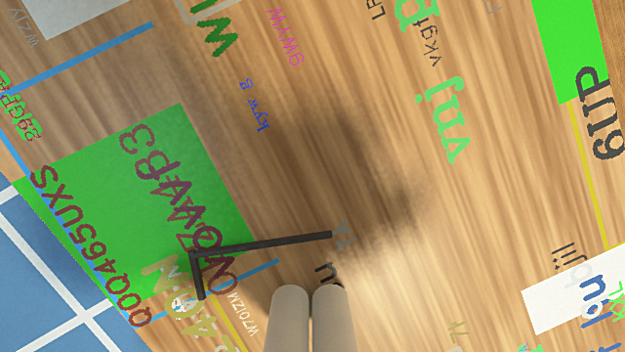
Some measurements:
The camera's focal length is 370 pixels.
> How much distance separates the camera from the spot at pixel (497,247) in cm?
around 14.0 cm
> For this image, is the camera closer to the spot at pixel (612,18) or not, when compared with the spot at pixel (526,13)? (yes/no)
no
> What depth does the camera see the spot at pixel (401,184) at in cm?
around 13.1 cm
